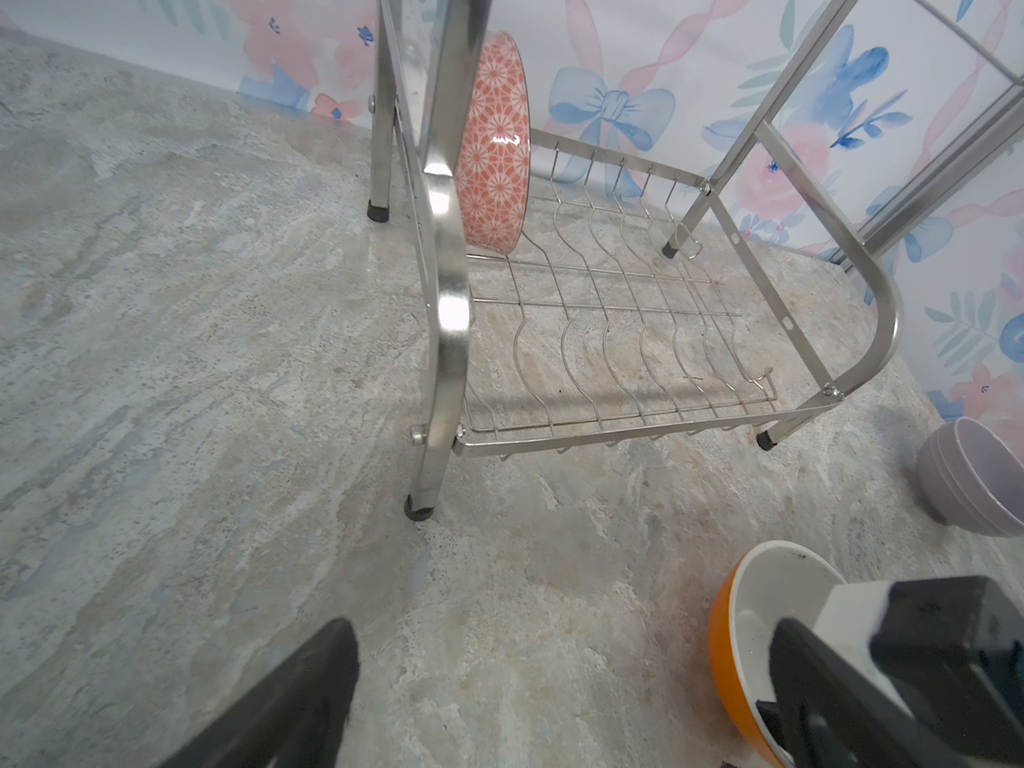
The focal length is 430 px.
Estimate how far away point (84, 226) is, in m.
0.249
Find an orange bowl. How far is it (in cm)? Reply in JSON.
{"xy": [781, 582], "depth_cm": 28.9}
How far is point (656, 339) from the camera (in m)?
0.412
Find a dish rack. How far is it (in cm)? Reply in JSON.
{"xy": [598, 299], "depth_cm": 40.6}
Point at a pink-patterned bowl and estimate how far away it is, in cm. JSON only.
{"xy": [495, 153], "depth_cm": 23.0}
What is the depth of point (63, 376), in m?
0.210
